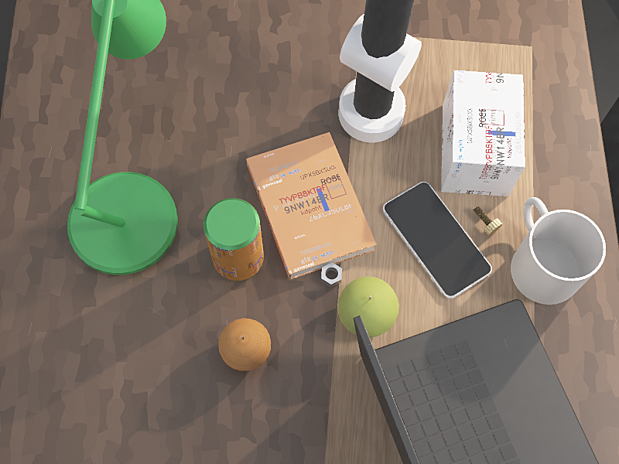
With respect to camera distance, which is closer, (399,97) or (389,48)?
(389,48)

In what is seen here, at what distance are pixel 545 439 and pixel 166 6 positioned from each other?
79.3cm

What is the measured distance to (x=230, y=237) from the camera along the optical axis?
3.234 ft

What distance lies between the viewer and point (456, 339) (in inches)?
41.58

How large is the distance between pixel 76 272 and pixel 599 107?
1.499 metres

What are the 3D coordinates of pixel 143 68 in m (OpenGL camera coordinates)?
(-0.236, 0.232, -1.209)

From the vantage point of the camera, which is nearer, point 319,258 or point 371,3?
point 371,3

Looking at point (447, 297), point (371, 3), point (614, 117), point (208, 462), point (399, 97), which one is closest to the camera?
point (371, 3)

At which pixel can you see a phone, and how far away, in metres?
[437,240], 1.108 metres

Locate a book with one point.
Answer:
(310, 205)

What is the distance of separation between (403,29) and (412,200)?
0.821 ft

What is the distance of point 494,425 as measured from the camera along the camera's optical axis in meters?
1.017

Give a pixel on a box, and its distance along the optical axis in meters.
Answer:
[483, 133], 1.072 meters

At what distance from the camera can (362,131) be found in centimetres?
114.0

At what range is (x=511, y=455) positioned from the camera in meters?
1.004

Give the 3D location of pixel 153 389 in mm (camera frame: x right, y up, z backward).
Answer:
(-191, -193, -1043)

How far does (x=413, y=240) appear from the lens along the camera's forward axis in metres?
1.108

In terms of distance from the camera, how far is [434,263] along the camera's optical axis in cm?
109.7

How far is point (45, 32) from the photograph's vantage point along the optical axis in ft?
4.035

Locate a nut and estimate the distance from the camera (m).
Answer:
[333,268], 1.092 m

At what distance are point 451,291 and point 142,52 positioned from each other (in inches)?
19.16
